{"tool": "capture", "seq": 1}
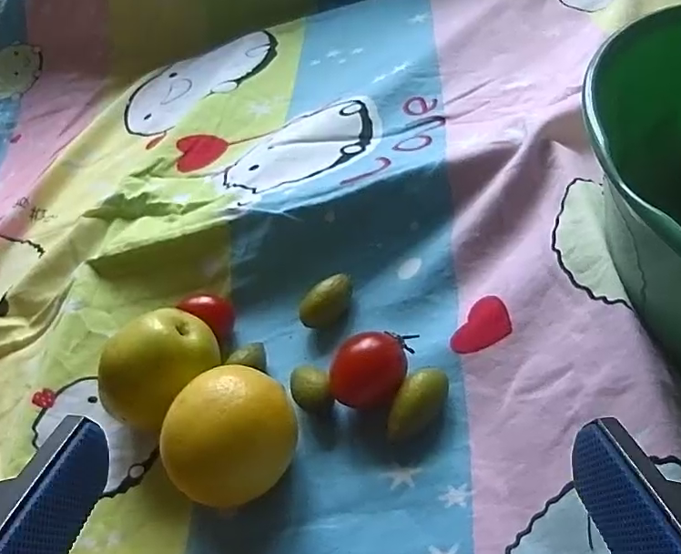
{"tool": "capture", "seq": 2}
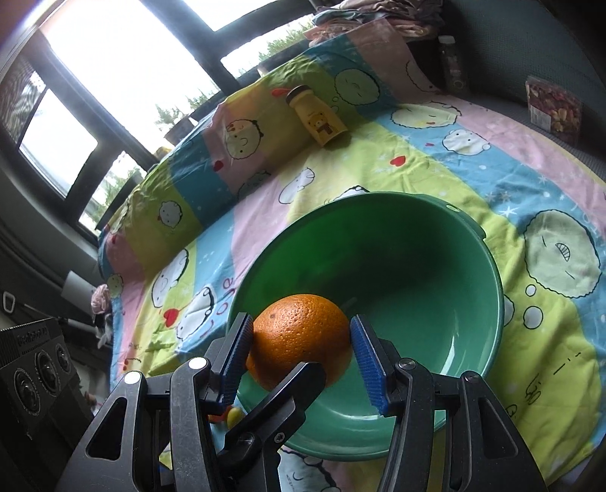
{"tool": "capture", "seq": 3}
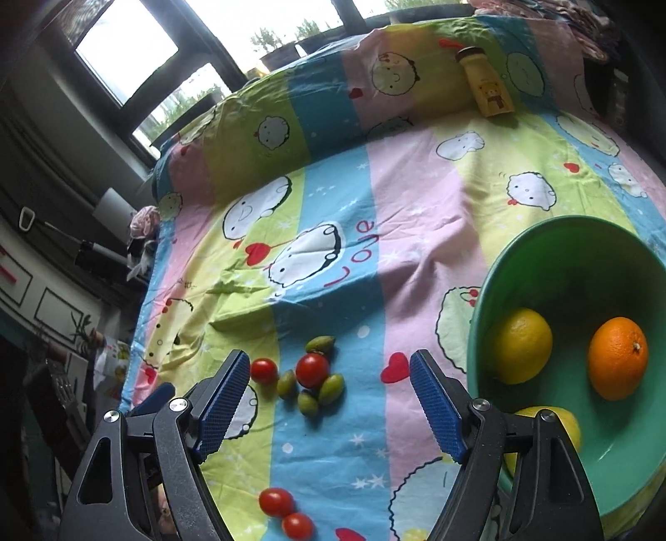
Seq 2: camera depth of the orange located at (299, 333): 4.3 in
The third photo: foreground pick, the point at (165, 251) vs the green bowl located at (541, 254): The green bowl located at (541, 254)
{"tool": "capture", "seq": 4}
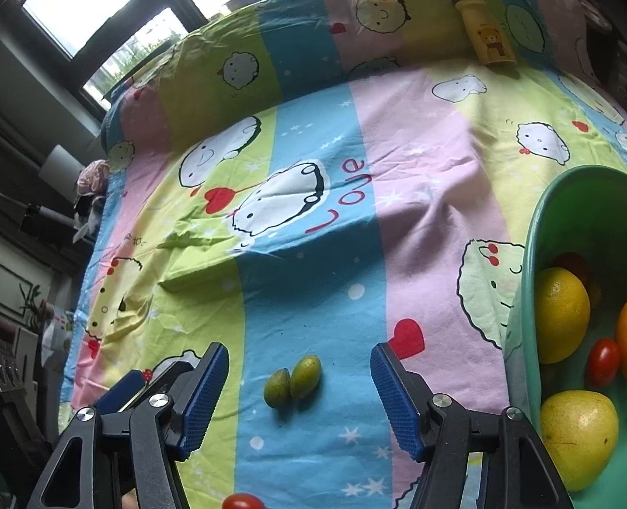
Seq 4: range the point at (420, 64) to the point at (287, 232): 14.7 in
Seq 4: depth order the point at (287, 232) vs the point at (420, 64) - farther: The point at (420, 64)
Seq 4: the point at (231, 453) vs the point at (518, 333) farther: The point at (231, 453)
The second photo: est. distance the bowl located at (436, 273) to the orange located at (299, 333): 5.5 in
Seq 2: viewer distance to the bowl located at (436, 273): 7.1 in
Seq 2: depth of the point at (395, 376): 2.8 in
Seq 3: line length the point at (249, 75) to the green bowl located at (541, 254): 50.4 in
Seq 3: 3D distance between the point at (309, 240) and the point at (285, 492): 11.3 in
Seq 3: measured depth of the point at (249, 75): 33.0 in
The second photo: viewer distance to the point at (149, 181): 20.7 in
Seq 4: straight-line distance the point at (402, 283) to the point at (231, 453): 7.2 in
